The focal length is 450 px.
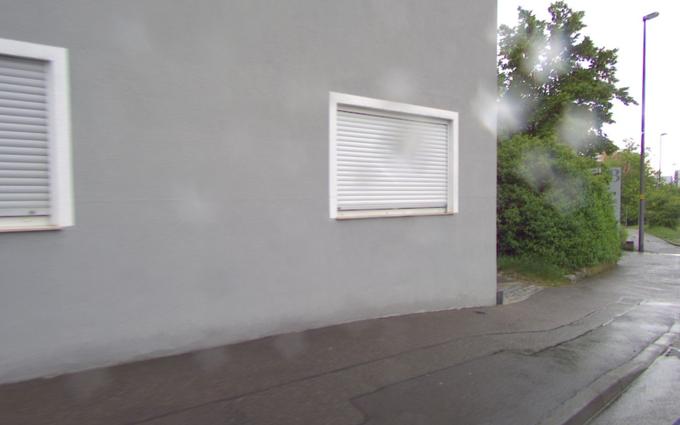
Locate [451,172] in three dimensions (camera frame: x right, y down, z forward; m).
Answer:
(1.57, -0.54, 6.41)

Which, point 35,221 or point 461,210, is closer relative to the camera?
point 35,221

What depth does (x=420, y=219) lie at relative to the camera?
19.4 ft

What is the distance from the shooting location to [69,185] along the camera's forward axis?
343 cm

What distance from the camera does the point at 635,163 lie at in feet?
264

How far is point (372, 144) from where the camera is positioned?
5503 mm

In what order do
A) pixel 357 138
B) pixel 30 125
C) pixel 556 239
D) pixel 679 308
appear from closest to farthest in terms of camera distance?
pixel 30 125, pixel 357 138, pixel 679 308, pixel 556 239

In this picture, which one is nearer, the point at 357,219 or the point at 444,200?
the point at 357,219

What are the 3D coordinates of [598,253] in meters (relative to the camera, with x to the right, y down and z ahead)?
(6.02, 0.91, 10.75)

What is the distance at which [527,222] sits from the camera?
35.5ft

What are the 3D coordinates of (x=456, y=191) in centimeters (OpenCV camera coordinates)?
(164, -28, 640)

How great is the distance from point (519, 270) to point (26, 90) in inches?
368

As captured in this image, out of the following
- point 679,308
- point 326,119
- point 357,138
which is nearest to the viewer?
point 326,119

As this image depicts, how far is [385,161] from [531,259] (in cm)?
595

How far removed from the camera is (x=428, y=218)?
6.02m

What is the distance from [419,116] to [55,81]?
4.20 meters

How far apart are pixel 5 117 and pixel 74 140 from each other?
47cm

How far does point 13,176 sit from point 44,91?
0.66 meters

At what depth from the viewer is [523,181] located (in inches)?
441

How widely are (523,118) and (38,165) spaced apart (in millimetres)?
19021

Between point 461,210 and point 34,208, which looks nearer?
point 34,208

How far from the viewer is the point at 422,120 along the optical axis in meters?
6.02

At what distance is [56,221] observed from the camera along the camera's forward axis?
341 centimetres
